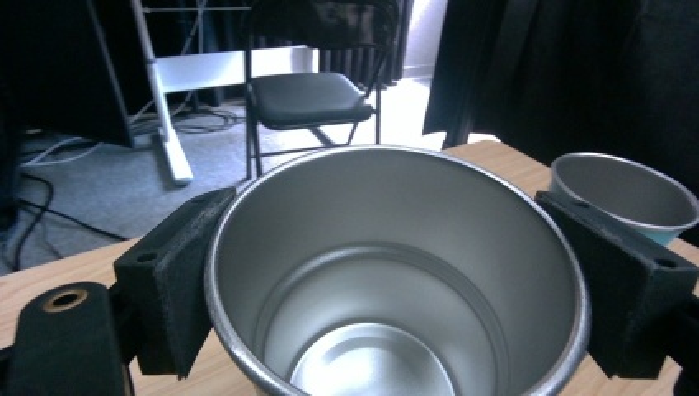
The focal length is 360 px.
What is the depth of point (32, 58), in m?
1.328
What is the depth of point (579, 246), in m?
0.077
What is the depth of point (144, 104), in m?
1.746
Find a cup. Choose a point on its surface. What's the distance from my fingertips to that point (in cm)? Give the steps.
Where the fingertips would meet: pixel (380, 222), depth ~ 11.4 cm
Cup: pixel (388, 248), depth ~ 10.5 cm
Forward = object depth - fingertip depth = 10.5 - 11.4 = -0.9 cm
Right of the fingertips ~ 0.2 cm
Down from the fingertips ~ 0.7 cm
Straight-line distance = sqrt(forward**2 + right**2 + down**2) = sqrt((-0.9)**2 + 0.2**2 + 0.7**2) = 1.2 cm
